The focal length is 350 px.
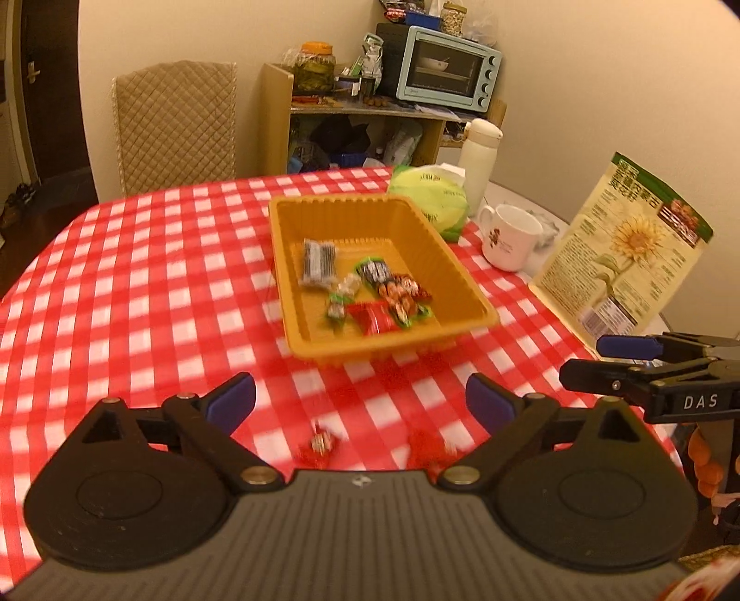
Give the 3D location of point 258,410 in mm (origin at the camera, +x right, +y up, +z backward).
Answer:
(-95, -110, -298)

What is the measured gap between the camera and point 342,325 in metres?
0.392

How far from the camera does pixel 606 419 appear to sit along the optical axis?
0.070 m

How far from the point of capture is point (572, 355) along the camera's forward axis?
40.9 cm

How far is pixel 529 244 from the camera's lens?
1.585 ft

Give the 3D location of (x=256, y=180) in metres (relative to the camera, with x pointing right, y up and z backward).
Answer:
(-0.203, 0.217, -0.629)

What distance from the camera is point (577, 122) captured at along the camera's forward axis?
937 millimetres

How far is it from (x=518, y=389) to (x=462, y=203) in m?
0.293

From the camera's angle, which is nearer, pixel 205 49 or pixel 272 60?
pixel 205 49

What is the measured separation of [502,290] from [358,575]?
50.0 centimetres

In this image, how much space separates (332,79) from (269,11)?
39.1 cm

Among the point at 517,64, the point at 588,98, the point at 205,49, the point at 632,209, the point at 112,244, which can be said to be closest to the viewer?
the point at 632,209

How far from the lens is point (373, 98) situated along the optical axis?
3.655 feet

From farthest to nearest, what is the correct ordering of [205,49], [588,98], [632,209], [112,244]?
[205,49] → [588,98] → [112,244] → [632,209]

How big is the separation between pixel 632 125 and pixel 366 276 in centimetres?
104.8

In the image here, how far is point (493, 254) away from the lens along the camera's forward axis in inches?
20.30

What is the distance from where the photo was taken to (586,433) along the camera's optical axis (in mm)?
65

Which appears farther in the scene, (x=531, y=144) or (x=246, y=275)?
(x=531, y=144)

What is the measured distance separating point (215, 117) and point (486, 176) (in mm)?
903

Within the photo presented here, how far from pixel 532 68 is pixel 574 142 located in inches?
13.85

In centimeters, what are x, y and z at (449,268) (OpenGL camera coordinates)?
(10.7, 2.9, -41.0)

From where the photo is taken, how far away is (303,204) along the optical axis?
470 millimetres
